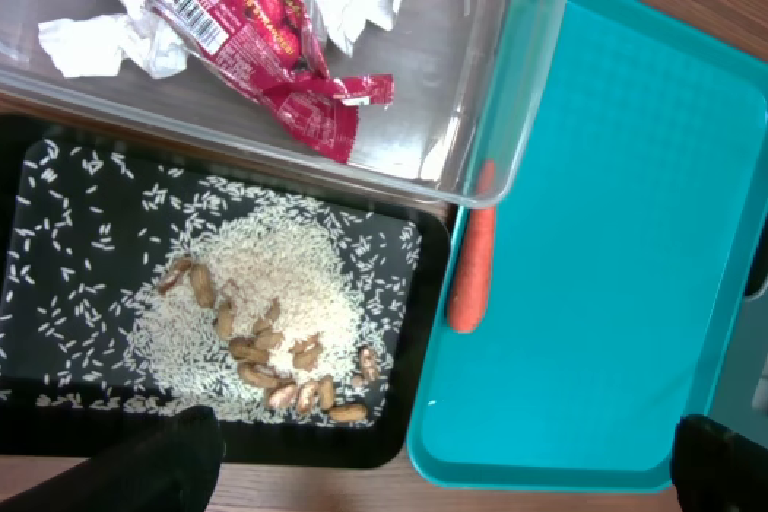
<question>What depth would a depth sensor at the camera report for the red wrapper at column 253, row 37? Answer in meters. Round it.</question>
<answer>0.27 m</answer>
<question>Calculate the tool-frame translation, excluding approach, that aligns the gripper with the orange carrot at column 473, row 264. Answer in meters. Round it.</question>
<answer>0.02 m right, then 0.08 m down</answer>
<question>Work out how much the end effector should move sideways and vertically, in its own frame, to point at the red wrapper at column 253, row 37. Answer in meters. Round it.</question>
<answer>0.11 m left, then 0.07 m up</answer>
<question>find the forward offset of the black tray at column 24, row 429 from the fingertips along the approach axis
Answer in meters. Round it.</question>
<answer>0.14 m</answer>
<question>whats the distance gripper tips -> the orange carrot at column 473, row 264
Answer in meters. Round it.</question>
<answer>0.26 m</answer>
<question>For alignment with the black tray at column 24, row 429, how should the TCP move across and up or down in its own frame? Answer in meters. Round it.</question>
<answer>0.26 m left, then 0.15 m down</answer>
